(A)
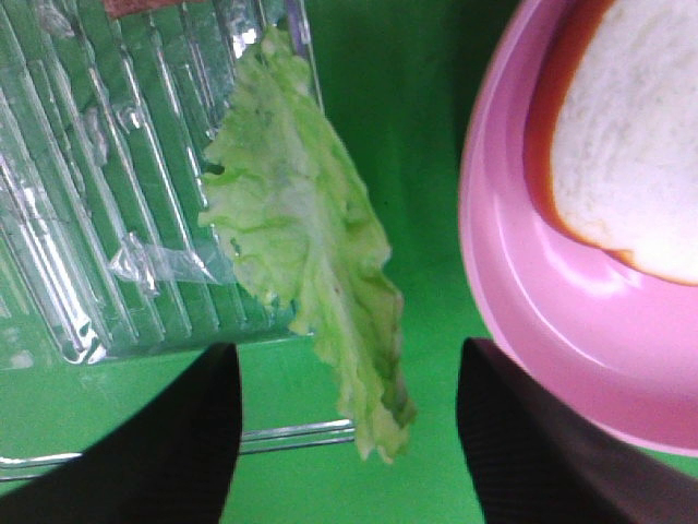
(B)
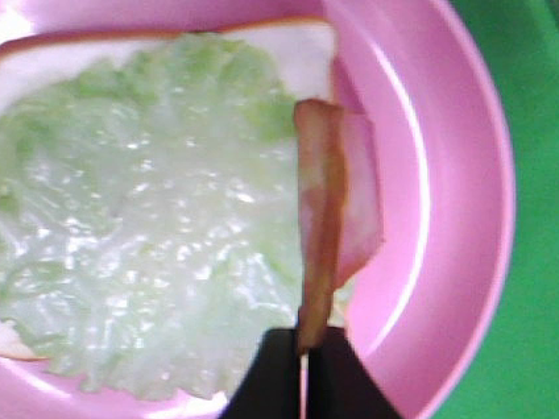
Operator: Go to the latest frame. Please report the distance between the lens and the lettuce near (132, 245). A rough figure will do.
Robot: 20 cm
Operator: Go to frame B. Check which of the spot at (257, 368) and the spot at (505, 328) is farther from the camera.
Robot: the spot at (505, 328)
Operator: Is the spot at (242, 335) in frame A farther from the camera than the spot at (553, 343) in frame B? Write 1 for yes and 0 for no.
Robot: 0
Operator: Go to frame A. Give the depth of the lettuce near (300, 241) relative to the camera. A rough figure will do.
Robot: 18 cm
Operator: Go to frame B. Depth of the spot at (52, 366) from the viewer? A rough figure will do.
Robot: 21 cm
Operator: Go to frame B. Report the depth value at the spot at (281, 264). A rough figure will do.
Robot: 20 cm
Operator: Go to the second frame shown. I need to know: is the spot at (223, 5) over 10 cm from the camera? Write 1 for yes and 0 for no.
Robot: 1
